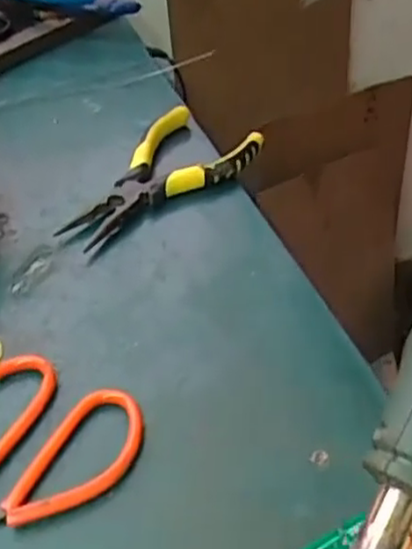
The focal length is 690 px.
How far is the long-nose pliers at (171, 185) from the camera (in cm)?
46.1
